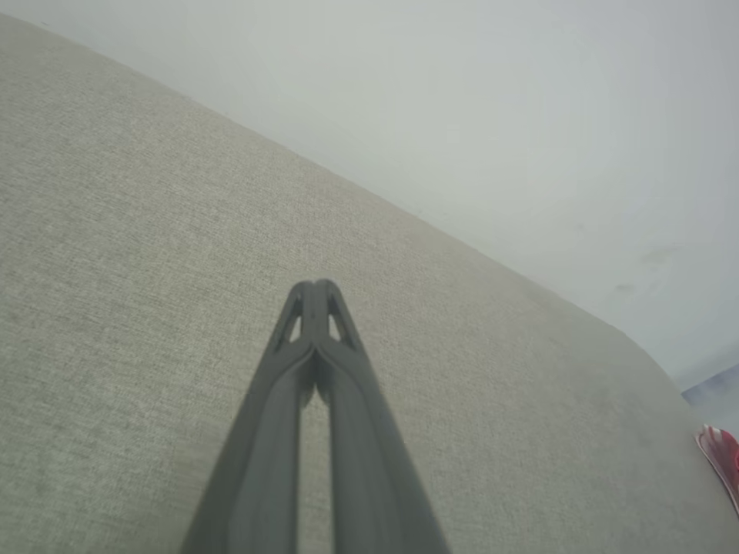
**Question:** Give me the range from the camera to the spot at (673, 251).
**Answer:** 77.5 centimeters

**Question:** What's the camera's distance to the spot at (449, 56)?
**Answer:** 53.5 centimeters

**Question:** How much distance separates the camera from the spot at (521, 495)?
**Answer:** 25.3 centimeters

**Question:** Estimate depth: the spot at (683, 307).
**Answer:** 87.6 centimeters

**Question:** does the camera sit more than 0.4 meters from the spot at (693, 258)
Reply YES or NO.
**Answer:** YES

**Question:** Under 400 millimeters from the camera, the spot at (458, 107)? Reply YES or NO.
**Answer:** NO

